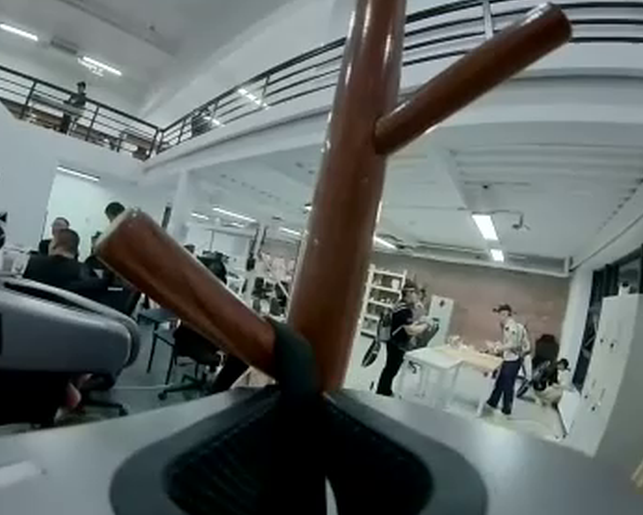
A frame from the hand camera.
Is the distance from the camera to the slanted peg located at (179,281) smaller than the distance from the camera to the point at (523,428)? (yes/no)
yes
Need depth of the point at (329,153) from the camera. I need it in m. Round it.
0.13 m
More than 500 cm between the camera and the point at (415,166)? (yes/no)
no
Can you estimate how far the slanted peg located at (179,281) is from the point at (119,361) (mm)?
60 mm
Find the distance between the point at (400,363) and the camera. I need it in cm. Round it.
356 cm
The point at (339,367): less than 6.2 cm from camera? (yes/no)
no
